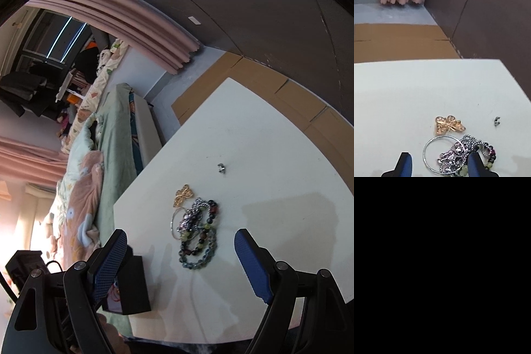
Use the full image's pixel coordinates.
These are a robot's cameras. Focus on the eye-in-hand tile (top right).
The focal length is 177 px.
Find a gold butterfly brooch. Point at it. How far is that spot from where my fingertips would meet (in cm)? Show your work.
Where the fingertips would meet: pixel (438, 157), depth: about 13.1 cm
Gold butterfly brooch: pixel (449, 125), depth: about 23.2 cm
Forward = object depth - fingertip depth = 23.2 - 13.1 = 10.1 cm
Right of the fingertips: about 1.5 cm
Down from the fingertips: about -1.5 cm
Straight-line distance = sqrt(forward^2 + right^2 + down^2) = sqrt(10.1^2 + 1.5^2 + (-1.5)^2) = 10.3 cm
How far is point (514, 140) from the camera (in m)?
0.25
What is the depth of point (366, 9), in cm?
126.5
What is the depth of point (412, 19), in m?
1.32
